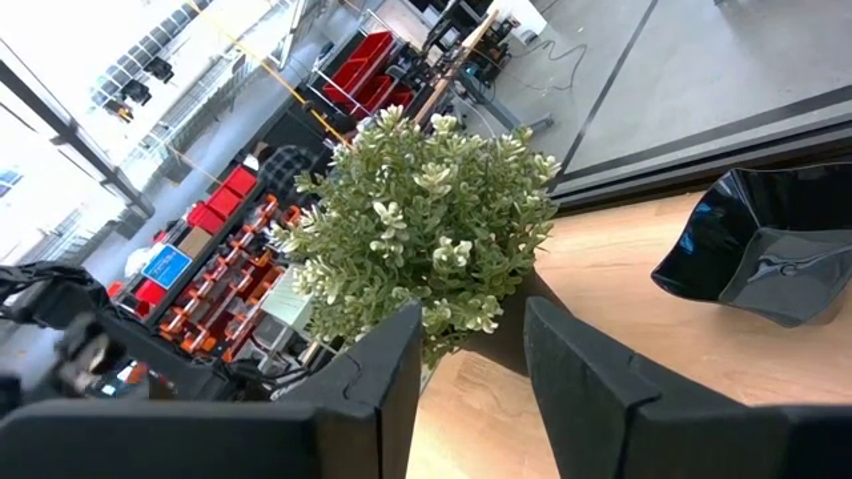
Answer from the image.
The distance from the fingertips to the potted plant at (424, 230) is 5.5 in.
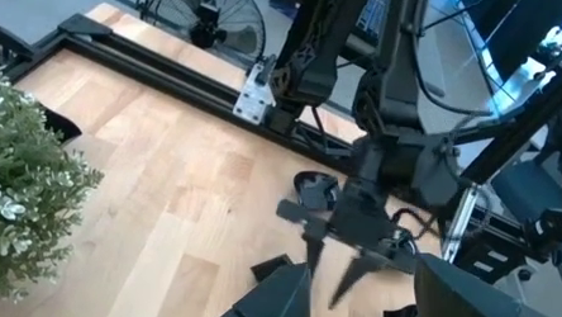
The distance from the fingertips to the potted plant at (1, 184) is 11.7 in.
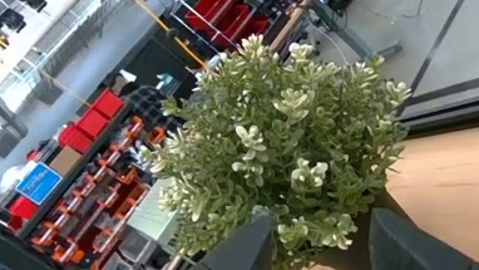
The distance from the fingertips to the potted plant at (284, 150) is 5.7 in.
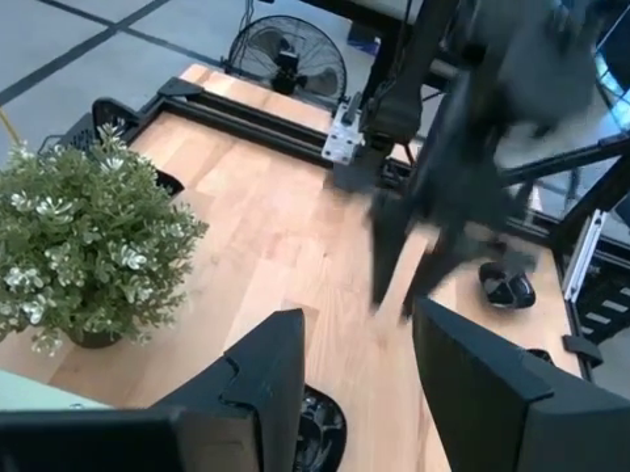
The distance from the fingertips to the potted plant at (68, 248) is 9.7 in.
